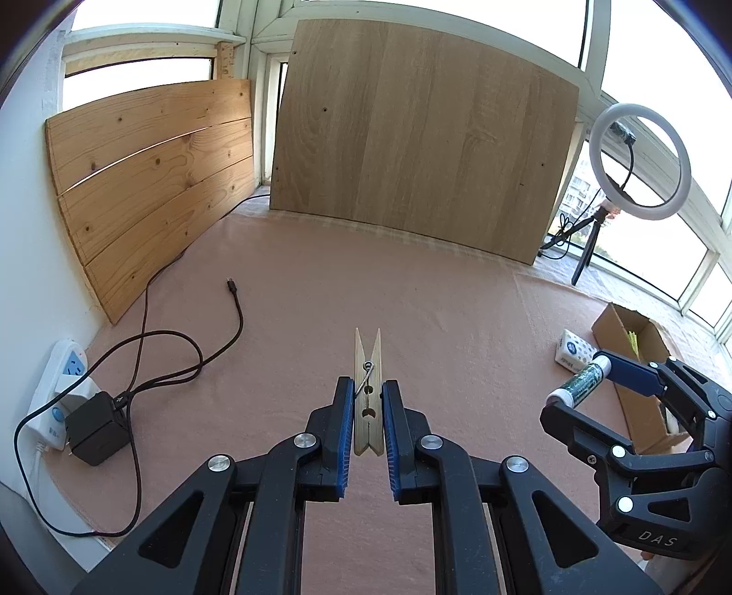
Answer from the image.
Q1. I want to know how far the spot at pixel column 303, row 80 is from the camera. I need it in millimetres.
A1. 375 millimetres.

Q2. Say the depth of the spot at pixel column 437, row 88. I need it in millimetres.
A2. 363 millimetres.

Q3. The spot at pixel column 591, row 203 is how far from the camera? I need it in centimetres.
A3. 45.3 centimetres.

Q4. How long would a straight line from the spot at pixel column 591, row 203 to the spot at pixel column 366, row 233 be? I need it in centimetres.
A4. 52.1 centimetres.

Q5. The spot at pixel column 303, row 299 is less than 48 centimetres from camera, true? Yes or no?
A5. Yes.

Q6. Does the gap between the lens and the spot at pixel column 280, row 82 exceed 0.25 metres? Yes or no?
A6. Yes.

